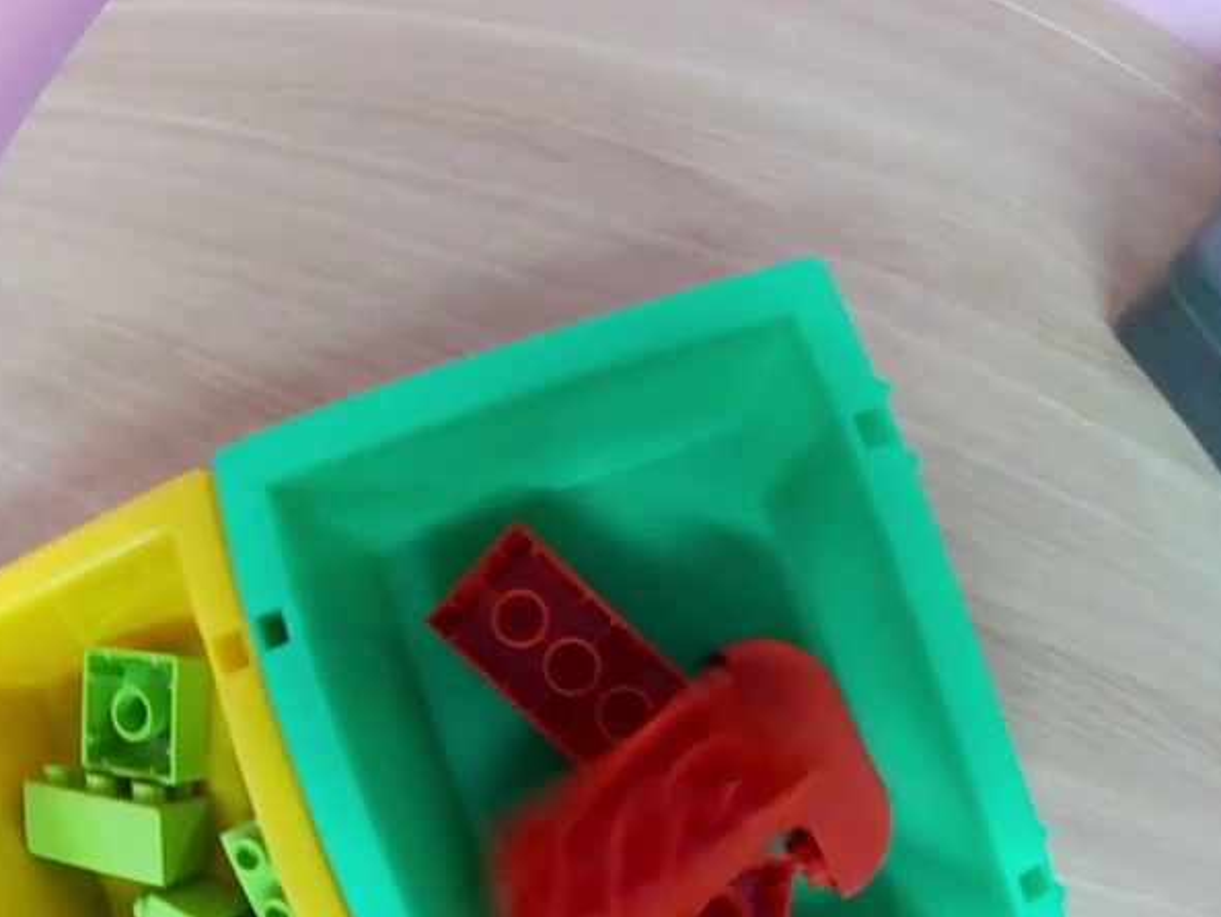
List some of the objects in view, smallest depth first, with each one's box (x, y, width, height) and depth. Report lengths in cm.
- green toy brick: [25, 767, 187, 121]; 16.8 cm
- green toy brick: [82, 648, 130, 137]; 18.9 cm
- red toy brick: [430, 524, 257, 241]; 19.7 cm

